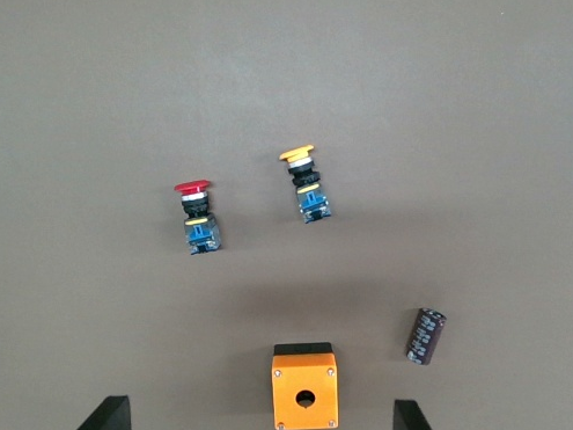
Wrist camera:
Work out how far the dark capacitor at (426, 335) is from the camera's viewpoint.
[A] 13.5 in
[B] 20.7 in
B
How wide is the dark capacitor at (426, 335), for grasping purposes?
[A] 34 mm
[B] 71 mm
A
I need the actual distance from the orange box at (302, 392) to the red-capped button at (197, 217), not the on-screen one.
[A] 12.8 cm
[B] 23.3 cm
B
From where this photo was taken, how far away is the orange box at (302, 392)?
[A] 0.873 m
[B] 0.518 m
B
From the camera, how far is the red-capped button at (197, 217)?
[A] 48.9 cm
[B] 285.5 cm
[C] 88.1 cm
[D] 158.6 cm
A
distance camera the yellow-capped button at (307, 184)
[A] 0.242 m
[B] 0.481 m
B
